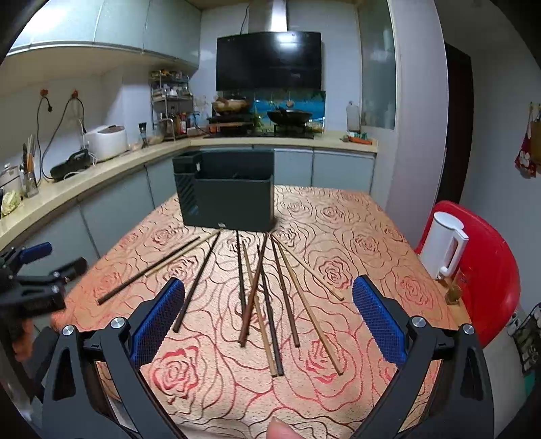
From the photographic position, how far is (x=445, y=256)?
0.533 metres

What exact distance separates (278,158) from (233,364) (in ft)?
3.836

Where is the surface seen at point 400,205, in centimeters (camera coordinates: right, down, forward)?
(69.1, -8.3, 93.4)

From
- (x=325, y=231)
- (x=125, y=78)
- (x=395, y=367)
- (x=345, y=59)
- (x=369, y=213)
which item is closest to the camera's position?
(x=395, y=367)

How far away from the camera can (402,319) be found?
67mm

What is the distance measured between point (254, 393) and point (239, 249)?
26.5 cm

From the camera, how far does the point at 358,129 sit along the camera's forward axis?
55.95 inches

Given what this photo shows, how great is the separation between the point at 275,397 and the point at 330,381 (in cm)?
6.2

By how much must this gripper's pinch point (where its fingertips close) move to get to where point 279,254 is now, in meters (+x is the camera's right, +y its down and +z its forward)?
(0.018, 0.024, 0.246)

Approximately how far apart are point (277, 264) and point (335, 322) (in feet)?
0.463

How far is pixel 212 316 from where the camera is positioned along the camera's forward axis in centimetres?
25.0

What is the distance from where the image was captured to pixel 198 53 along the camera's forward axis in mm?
1364

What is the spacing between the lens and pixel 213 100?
1.592 m

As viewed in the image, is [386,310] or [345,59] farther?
[345,59]

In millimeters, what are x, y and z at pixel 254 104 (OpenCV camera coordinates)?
(-125, -995, 1573)

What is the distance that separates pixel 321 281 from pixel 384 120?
3.562 ft

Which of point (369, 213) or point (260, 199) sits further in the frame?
point (369, 213)

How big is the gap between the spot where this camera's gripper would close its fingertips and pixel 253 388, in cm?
14.2

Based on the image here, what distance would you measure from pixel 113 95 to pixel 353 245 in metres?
1.633

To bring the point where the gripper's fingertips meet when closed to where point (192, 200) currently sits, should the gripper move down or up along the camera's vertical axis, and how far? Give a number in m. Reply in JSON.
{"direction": "up", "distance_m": 0.081}

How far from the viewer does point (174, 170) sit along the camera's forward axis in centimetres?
41.1

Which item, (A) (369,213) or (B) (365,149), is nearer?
(A) (369,213)

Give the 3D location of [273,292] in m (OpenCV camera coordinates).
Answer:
(0.006, 0.104, 0.293)

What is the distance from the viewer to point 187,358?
18.9 centimetres

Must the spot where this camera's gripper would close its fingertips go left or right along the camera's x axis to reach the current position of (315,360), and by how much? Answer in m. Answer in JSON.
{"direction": "right", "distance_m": 0.052}

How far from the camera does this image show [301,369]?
0.184 metres

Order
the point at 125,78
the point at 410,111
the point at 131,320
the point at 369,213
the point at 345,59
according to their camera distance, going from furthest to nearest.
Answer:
the point at 345,59, the point at 125,78, the point at 410,111, the point at 369,213, the point at 131,320
